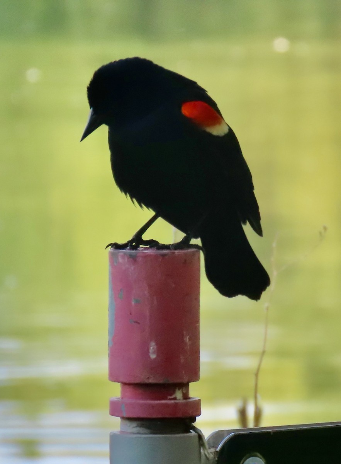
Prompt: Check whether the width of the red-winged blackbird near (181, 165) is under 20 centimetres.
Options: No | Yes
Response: Yes

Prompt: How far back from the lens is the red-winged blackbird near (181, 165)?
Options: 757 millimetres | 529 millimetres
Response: 757 millimetres

